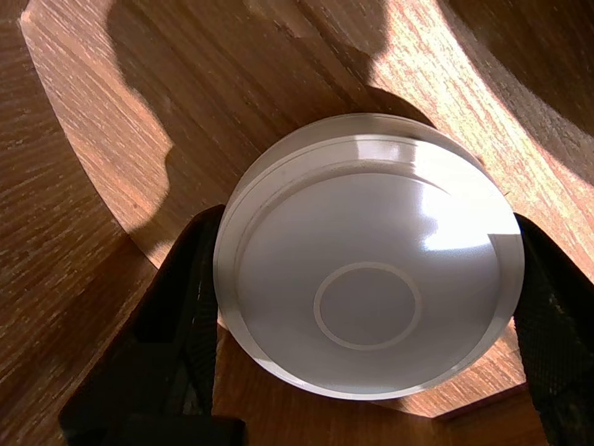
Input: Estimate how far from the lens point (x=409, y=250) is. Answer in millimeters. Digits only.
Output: 84
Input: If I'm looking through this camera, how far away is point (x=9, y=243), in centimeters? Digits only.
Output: 13.2
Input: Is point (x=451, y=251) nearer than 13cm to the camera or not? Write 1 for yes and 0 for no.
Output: 1
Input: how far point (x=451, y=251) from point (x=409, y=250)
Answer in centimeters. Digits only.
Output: 0.9
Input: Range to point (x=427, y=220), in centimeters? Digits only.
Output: 8.2
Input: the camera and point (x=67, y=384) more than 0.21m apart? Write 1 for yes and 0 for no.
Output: 0
